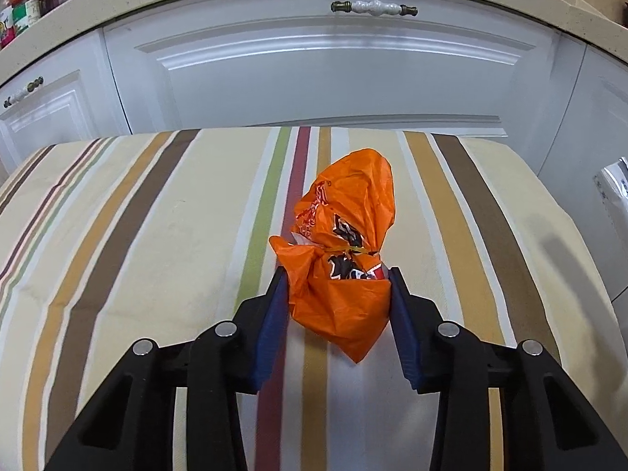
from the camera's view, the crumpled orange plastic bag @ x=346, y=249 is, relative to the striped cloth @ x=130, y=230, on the right.
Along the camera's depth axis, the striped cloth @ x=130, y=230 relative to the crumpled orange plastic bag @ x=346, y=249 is farther.
